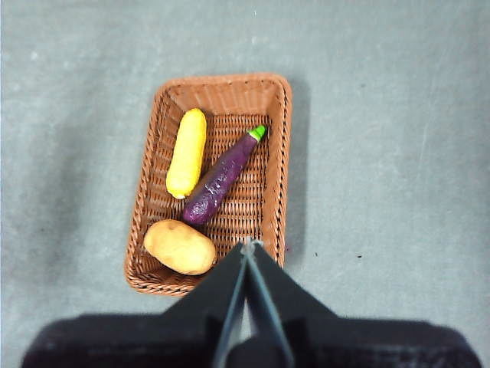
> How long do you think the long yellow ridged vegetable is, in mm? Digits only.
130
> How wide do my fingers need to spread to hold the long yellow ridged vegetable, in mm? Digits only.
40
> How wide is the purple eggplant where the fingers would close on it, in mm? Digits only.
33
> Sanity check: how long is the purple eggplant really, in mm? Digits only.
147
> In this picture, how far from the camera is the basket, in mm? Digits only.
432
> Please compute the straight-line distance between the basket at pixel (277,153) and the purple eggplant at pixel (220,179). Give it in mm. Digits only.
79
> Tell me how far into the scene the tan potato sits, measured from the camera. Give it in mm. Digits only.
405
